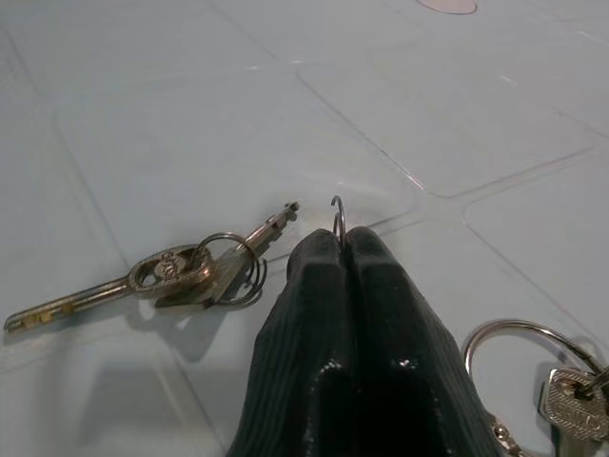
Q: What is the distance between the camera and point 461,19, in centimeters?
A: 27 cm
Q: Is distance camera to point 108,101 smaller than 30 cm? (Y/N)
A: Y
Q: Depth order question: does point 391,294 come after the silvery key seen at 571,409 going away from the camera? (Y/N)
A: N
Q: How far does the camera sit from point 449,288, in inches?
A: 5 in
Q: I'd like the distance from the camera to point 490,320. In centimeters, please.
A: 12 cm
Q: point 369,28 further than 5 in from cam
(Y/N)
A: Y
